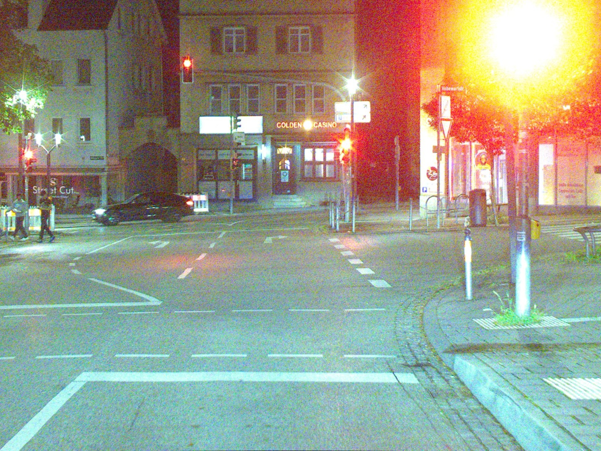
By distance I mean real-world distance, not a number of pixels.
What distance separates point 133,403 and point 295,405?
117 cm

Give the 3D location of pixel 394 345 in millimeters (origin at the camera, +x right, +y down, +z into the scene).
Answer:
(935, 1185, 12860)

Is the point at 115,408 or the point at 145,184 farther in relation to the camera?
the point at 145,184

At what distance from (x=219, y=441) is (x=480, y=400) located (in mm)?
2574

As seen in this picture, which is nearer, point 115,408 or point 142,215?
point 115,408

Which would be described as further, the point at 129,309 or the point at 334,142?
the point at 334,142

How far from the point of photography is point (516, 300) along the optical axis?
1653cm

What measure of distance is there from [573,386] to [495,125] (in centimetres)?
2959

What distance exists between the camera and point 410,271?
74.9 ft

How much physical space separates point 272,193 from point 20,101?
96.3 ft

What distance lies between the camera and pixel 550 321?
1388cm

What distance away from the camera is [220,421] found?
334 inches

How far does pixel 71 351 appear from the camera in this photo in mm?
12283

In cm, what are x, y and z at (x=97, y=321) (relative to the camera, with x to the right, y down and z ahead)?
(-237, 111, 1498)

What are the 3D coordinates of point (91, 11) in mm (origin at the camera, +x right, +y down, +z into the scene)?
(-11116, -11331, 68320)

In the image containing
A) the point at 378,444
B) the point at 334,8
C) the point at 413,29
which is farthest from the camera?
the point at 413,29

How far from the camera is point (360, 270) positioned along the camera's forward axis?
926 inches

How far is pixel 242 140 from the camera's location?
2728 inches

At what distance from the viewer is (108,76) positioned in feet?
222

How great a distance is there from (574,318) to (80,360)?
5.80m

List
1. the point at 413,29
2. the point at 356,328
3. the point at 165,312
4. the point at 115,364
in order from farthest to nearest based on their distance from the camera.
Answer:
1. the point at 413,29
2. the point at 165,312
3. the point at 356,328
4. the point at 115,364

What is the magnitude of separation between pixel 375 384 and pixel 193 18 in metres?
60.2

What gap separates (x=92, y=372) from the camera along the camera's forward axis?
35.5 ft
